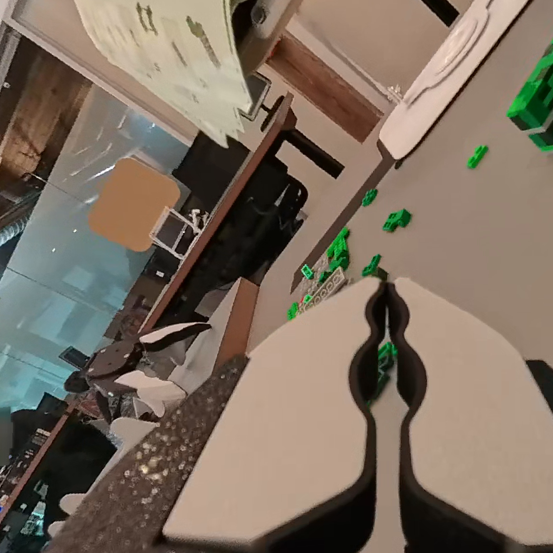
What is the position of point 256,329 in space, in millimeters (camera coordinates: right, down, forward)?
(-16, 68, 591)

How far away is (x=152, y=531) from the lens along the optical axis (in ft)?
0.220

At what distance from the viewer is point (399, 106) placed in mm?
544

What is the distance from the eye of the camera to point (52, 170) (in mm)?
4351

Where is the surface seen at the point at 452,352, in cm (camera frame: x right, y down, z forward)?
(3.7, 1.6, 9.1)

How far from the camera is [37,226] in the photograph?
4.575m

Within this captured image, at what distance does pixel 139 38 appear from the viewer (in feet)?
1.612

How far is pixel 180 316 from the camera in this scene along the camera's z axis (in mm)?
2209

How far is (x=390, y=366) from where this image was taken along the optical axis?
0.250m

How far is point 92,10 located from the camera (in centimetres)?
52.2

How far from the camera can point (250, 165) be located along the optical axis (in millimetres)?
1745
